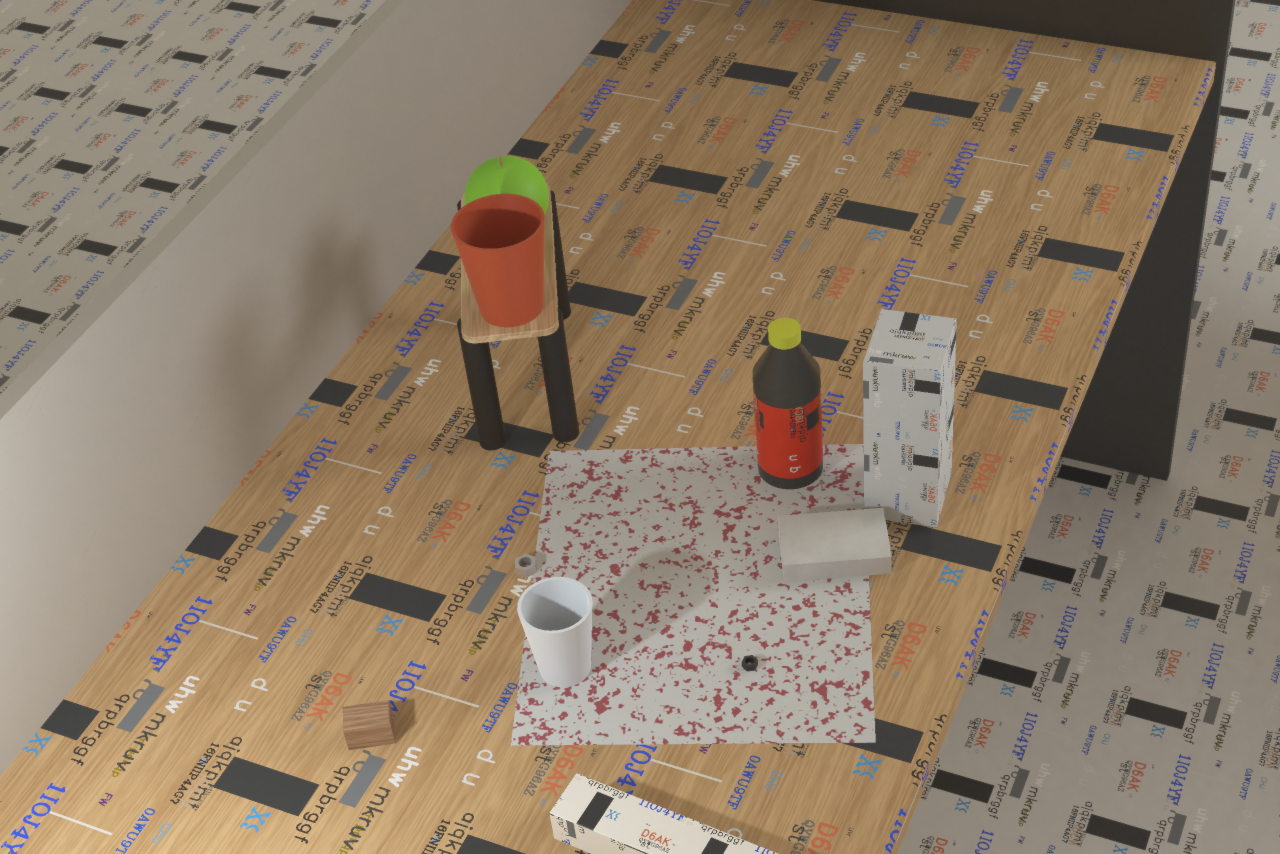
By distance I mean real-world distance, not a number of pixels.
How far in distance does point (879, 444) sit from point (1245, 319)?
1.51m

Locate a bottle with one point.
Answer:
[788, 409]

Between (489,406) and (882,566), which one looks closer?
(882,566)

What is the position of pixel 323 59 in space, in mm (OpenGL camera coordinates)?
(-633, 735, -3907)

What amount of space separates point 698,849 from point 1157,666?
1.23 metres

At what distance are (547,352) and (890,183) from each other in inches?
22.00

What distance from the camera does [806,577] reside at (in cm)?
180.3

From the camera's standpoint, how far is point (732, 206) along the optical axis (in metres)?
2.24

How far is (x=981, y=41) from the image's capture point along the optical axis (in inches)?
96.48

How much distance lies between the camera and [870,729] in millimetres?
1674

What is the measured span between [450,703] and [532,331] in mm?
364

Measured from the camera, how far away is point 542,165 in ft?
7.65

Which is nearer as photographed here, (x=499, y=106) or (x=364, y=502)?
(x=364, y=502)

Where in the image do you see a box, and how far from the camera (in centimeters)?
(834, 544), 180.4 centimeters

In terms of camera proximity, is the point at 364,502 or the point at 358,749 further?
the point at 364,502

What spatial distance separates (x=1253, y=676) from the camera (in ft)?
8.45

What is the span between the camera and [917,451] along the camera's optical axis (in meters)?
1.78

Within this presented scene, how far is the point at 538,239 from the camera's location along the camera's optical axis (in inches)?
71.15

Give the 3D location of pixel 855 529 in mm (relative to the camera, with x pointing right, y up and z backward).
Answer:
(200, -95, -1816)
